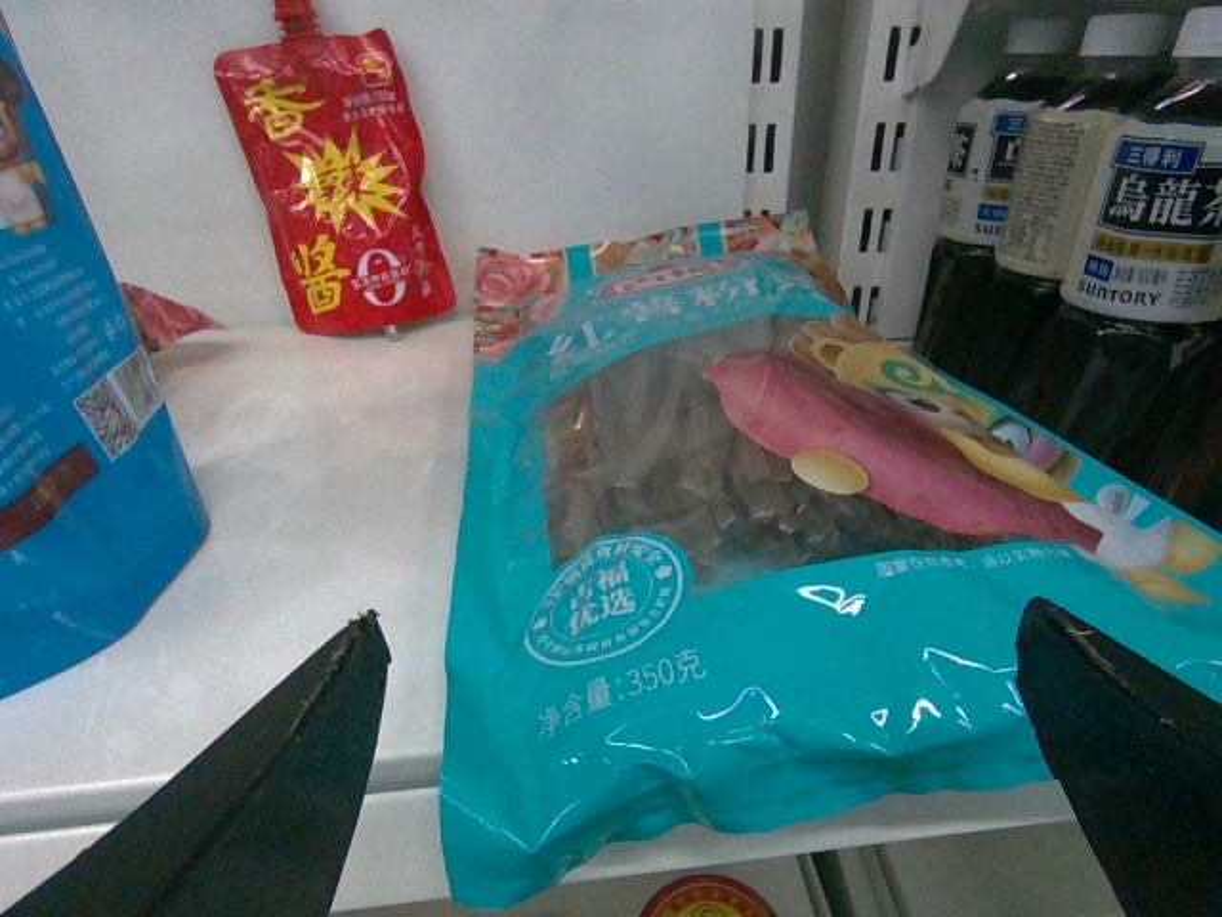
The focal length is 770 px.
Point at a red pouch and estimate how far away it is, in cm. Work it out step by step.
Pixel: (335, 182)
Edges: (258, 191), (420, 138)
Size in the image = √((420 − 258)² + (191 − 138)²) = 170 px
Actual size ≈ 9.2 cm
Depth = focal length × actual size / size in the image = 770 × 9.2 / 170 = 41.7 cm
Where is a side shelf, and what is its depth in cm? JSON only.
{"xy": [289, 497], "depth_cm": 29.1}
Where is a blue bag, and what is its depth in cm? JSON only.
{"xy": [77, 440], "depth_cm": 20.9}
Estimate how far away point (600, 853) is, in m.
0.170
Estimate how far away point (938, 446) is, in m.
0.226
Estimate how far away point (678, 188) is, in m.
0.457
